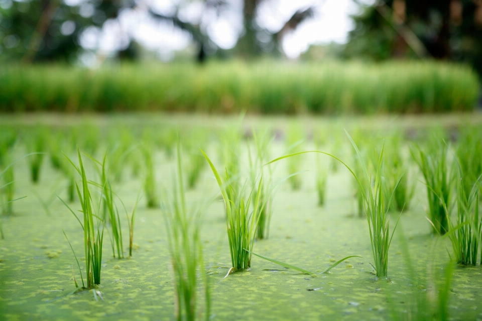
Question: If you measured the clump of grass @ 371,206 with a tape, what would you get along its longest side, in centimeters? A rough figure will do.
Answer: 30 centimeters

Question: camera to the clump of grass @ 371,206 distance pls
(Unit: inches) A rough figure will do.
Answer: 39 inches

